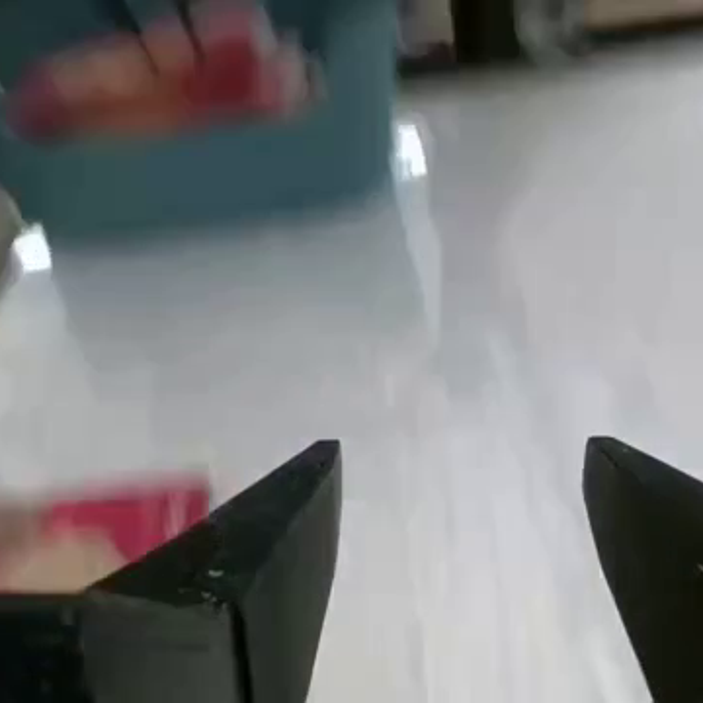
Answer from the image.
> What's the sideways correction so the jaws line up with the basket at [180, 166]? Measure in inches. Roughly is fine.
left 5 in
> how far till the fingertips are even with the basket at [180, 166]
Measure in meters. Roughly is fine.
approx. 0.28 m
